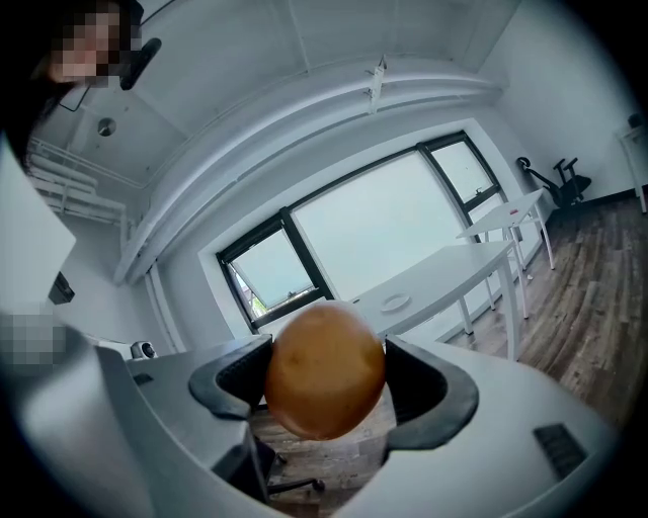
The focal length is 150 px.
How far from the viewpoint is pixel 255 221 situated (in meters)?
1.310

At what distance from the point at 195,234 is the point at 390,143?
1977 mm

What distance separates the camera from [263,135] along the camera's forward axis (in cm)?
82.0

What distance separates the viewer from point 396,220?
134.8 cm

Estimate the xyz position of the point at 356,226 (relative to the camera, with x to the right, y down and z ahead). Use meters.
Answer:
(0.298, -0.298, 1.376)

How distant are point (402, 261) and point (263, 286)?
1358 millimetres

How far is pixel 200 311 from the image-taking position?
116.9cm

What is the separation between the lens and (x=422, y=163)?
1313 mm

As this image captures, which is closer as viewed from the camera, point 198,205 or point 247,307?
point 198,205

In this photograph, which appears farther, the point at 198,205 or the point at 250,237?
the point at 250,237

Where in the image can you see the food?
[325, 369]

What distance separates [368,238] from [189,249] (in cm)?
172.4

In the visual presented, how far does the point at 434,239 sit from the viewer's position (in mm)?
1314

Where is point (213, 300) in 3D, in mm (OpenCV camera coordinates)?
(-999, 383, 1165)

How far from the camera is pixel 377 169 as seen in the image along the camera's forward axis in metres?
1.356

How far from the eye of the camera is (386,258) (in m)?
1.354

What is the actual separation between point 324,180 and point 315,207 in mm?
266
